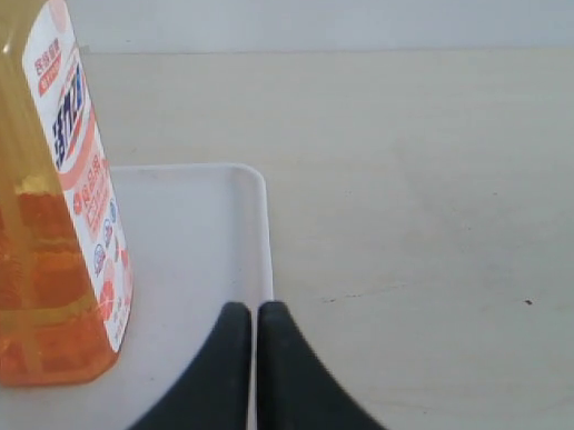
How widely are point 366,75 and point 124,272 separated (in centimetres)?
40.8

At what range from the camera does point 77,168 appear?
0.250m

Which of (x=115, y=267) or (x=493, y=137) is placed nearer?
(x=115, y=267)

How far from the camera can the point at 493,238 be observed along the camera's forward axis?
0.412 m

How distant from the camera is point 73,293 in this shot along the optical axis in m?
0.267

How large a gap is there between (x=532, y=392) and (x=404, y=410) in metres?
0.072

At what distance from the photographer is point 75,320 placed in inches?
10.93

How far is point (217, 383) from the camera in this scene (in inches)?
3.26

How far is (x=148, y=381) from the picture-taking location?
31.3 cm

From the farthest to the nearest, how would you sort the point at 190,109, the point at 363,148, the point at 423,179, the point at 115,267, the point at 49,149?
1. the point at 190,109
2. the point at 363,148
3. the point at 423,179
4. the point at 115,267
5. the point at 49,149

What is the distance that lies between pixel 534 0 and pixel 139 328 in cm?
58.3

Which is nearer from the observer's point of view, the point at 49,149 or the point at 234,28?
the point at 49,149

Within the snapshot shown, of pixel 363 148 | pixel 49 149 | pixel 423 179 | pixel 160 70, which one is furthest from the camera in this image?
pixel 160 70

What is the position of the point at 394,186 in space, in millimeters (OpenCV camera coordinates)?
(89, -24, 462)

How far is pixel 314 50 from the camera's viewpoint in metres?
0.685

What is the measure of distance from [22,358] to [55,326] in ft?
0.107

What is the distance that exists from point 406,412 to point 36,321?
0.650 ft

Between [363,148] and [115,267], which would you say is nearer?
[115,267]

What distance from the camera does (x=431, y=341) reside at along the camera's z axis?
1.110 ft

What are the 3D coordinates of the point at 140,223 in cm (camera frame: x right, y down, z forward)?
(-11.3, 0.7, 42.1)

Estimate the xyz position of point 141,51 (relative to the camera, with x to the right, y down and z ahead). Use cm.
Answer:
(-18.4, -20.7, 68.2)

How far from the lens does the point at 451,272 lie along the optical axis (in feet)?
1.258

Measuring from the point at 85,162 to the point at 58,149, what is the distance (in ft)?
0.116
